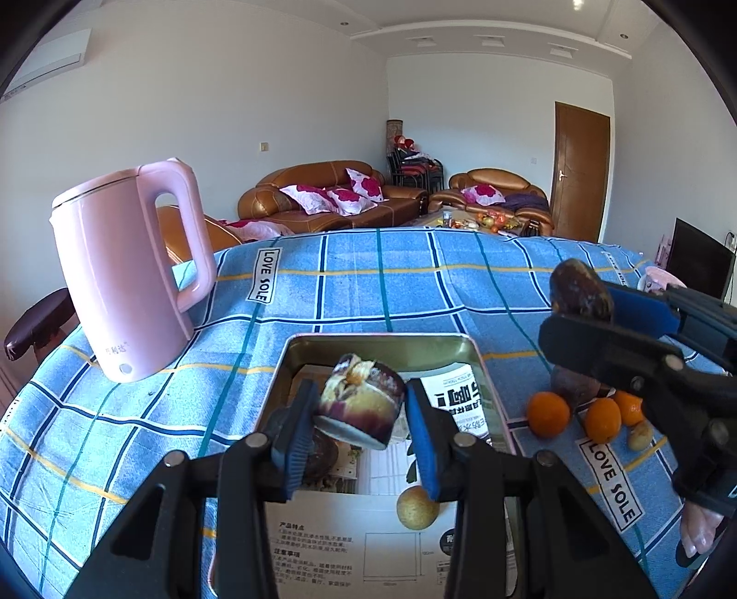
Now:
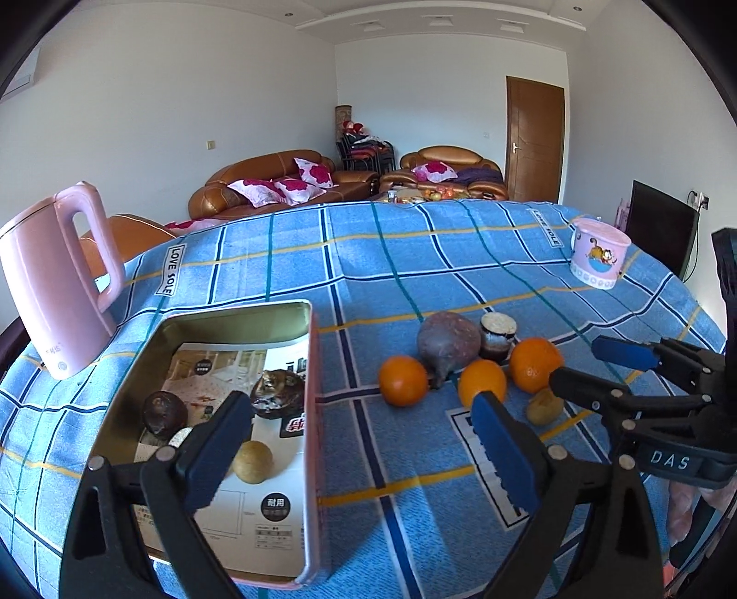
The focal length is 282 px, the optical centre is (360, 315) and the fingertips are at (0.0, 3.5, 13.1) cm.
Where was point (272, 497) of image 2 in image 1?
[450, 533]
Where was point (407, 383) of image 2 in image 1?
[555, 417]
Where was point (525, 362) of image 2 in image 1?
[630, 400]
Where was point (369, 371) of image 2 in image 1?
[512, 405]
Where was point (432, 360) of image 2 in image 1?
[568, 396]
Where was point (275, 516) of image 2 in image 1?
[453, 551]
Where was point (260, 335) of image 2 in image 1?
[398, 362]
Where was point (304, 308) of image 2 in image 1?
[460, 340]
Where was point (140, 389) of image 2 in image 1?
[264, 416]
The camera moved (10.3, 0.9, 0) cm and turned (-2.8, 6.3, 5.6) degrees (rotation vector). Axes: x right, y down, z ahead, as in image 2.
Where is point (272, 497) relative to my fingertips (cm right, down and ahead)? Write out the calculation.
Match in image 1: (450, 533)
Lens distortion: too large to triangulate
Depth by eye ≈ 13.5 cm
Right of the camera ≈ -5.1 cm
Down from the camera ≈ 10.7 cm
From the fingertips = (right, down, depth) − fingertips = (-5.1, 10.7, 13.5) − (0.0, 3.5, 13.1) = (-5.1, 7.2, 0.4) cm
Between the fingers? no
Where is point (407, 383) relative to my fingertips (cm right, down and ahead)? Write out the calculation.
Match in image 1: (555, 417)
Lens distortion: too large to triangulate
Depth by eye ≈ 18.0 cm
Right of the camera ≈ 3.1 cm
Down from the camera ≈ 4.5 cm
From the fingertips = (right, down, depth) − fingertips = (3.1, 4.5, 18.0) − (0.0, 3.5, 13.1) = (3.1, 1.0, 4.9) cm
Between the fingers? no
